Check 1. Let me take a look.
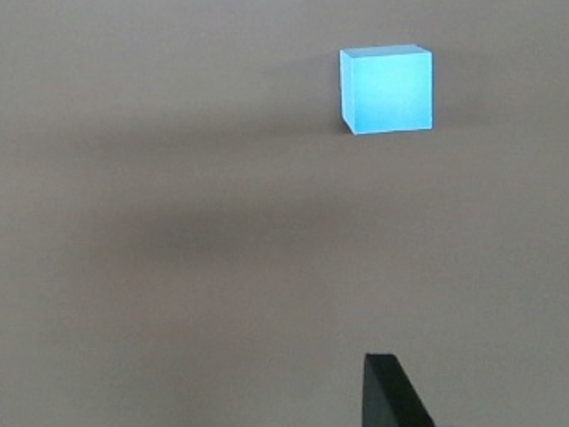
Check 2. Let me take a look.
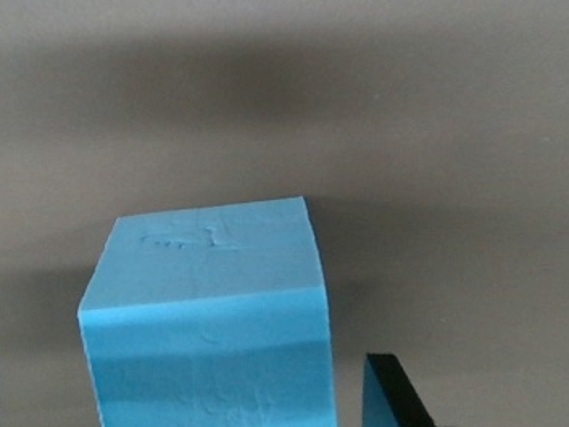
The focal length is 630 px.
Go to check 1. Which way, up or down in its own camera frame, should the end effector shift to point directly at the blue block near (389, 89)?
up
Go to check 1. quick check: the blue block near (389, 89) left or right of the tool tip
right
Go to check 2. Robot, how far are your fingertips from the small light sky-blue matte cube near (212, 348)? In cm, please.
3.0 centimetres
